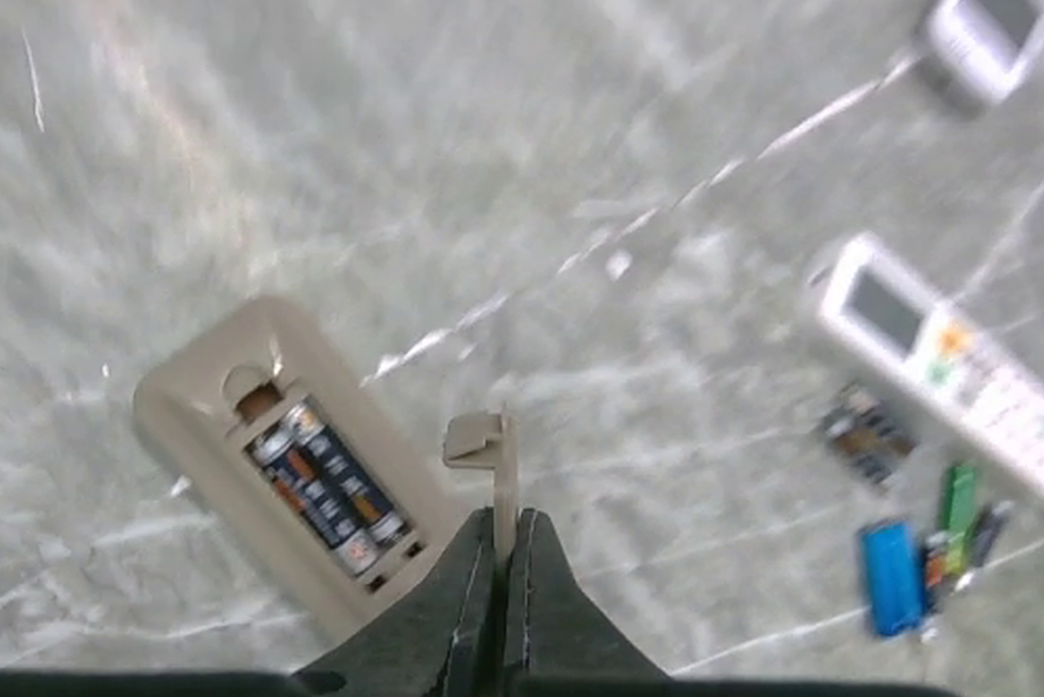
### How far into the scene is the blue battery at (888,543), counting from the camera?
31.3 cm

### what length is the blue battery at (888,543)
4.2 cm

